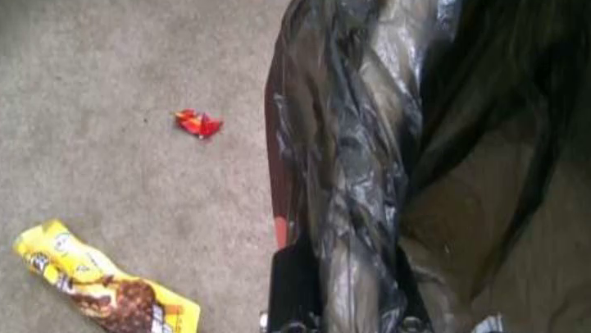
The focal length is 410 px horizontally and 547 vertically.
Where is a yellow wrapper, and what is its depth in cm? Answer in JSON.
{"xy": [110, 298], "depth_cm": 43.7}
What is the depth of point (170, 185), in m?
0.558
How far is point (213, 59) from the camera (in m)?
0.737
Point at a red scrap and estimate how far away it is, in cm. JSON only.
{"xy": [198, 123], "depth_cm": 63.2}
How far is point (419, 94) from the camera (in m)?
0.127
